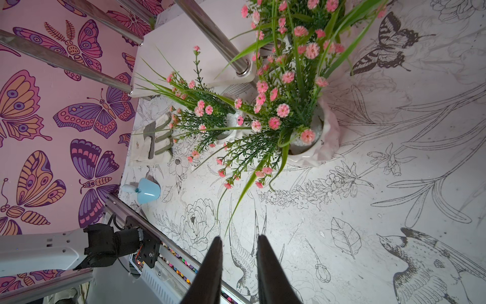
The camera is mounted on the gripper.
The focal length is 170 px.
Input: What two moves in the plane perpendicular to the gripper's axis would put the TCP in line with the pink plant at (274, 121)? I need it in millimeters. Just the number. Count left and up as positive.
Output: (-31, 39)
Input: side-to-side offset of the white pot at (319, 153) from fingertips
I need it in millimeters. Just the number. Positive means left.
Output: -100
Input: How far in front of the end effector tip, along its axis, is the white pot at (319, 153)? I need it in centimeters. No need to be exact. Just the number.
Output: 13
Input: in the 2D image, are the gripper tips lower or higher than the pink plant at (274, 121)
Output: lower
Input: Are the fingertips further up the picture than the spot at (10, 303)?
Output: yes
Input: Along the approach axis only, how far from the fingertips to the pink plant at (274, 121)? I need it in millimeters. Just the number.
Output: 86
